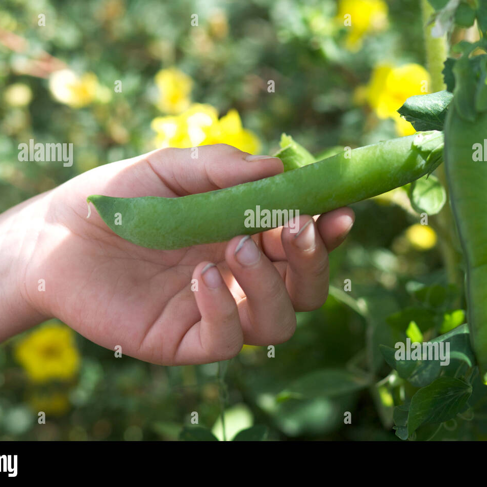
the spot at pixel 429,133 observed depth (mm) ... 208
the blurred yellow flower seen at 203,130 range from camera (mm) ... 290
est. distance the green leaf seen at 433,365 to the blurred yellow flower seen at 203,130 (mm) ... 136
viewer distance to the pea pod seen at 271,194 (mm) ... 209
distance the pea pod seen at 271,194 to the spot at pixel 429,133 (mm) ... 46
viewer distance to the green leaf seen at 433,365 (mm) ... 197
